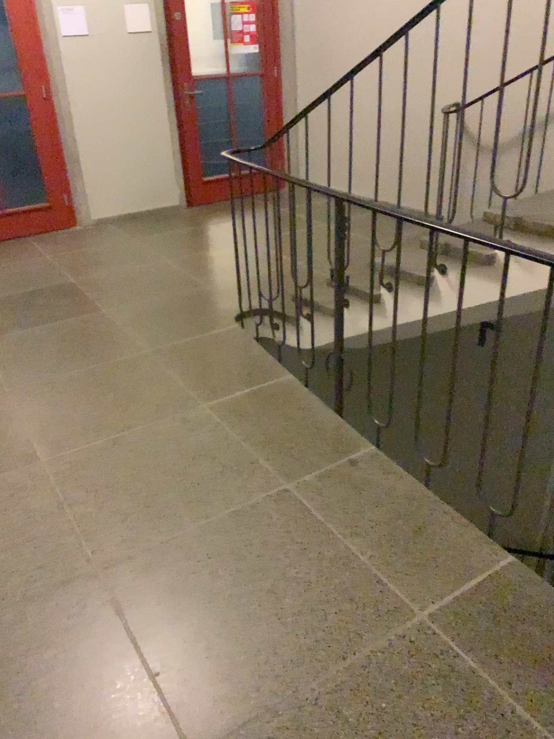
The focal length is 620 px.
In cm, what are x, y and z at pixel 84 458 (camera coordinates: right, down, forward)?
(-74, 38, 239)

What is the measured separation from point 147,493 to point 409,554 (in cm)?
93

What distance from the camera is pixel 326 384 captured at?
9.21 feet

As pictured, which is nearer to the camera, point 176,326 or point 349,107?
point 349,107

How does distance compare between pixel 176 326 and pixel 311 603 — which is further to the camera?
pixel 176 326

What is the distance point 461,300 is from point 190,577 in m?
1.50

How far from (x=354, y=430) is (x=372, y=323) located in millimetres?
501

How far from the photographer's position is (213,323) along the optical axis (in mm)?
3494

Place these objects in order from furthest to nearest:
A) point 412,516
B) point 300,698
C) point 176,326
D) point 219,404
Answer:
point 176,326
point 219,404
point 412,516
point 300,698

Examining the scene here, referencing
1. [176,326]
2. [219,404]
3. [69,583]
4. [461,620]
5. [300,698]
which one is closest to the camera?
[300,698]

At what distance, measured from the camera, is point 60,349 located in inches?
129

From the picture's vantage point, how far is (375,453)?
2.31 m

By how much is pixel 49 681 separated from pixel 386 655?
2.80ft

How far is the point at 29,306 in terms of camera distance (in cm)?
388

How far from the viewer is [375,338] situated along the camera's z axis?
250cm

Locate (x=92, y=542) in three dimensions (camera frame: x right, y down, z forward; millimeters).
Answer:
(-588, 580, 1974)

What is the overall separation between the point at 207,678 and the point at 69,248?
13.4ft

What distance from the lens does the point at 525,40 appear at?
3.96 metres

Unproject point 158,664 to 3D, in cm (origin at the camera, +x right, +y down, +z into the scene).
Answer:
(-30, 77, 158)

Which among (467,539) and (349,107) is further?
(349,107)

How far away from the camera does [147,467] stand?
2.33 m

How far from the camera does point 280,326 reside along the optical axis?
3383 millimetres

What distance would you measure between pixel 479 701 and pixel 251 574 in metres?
0.69
